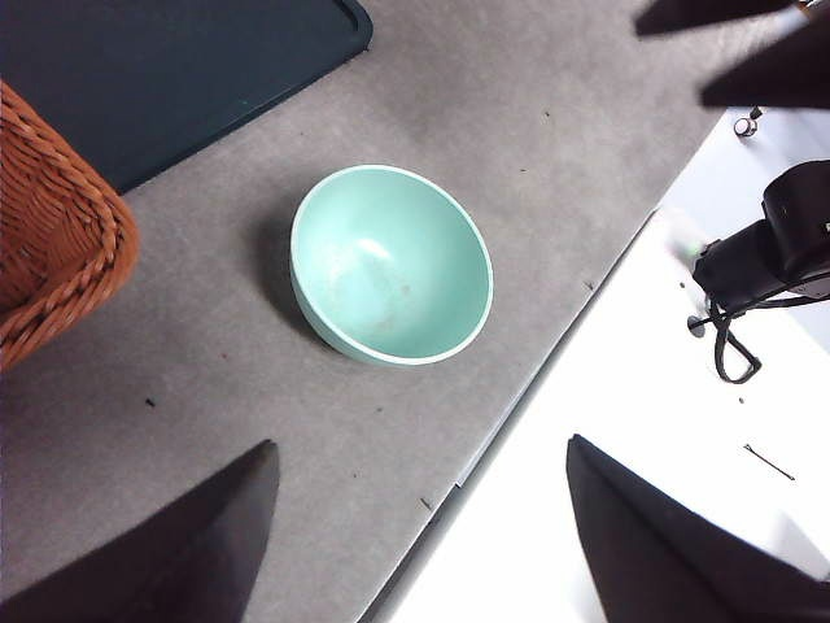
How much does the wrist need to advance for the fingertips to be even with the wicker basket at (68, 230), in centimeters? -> 16 centimeters
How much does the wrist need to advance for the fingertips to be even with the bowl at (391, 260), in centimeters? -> 26 centimeters
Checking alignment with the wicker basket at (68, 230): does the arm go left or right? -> left
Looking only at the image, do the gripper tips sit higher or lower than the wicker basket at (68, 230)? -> lower
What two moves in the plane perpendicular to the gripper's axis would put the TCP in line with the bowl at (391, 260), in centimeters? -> 2 centimeters left and 3 centimeters down
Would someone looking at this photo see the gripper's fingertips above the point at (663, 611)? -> yes
